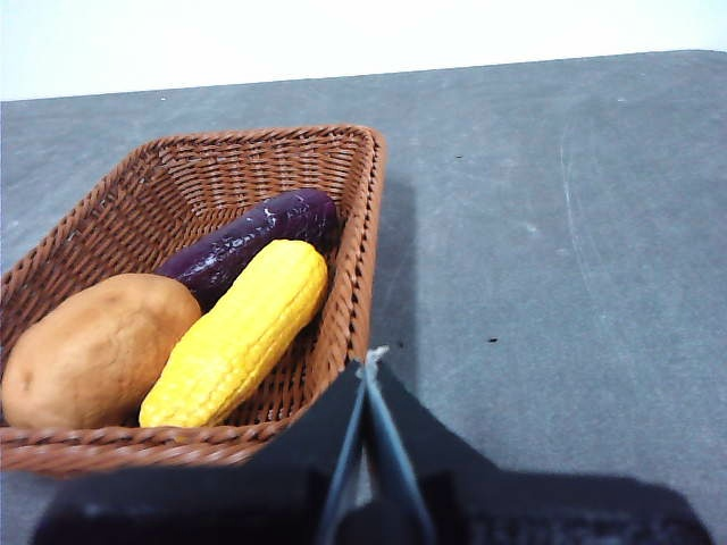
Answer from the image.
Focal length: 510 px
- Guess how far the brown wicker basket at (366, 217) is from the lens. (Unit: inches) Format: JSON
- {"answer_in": 11.7}
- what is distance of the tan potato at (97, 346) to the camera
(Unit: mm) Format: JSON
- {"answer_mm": 222}
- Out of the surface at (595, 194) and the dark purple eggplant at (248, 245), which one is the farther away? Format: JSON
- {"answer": "surface at (595, 194)"}
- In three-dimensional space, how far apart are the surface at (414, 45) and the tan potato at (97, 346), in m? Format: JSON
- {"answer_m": 0.591}
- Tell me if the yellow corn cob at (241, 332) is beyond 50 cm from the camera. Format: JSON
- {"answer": false}
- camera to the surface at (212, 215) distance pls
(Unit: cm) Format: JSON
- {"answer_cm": 42.2}
